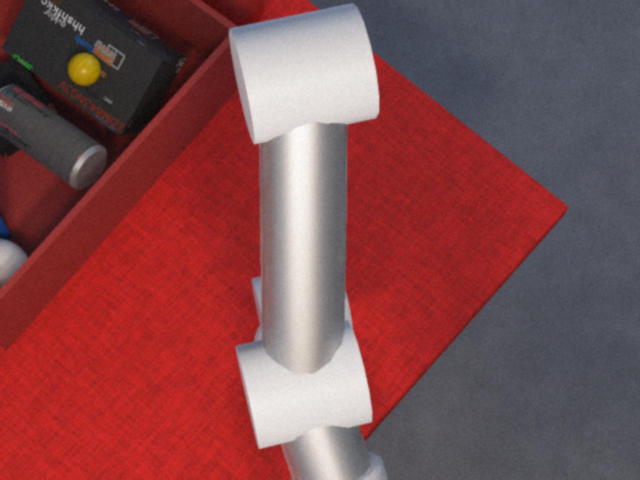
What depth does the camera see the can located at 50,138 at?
1.46m
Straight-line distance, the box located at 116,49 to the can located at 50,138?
0.12m
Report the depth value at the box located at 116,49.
1.49m
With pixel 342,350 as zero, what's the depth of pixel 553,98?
1.38m
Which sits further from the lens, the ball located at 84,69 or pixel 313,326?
the ball located at 84,69
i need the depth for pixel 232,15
1.55m
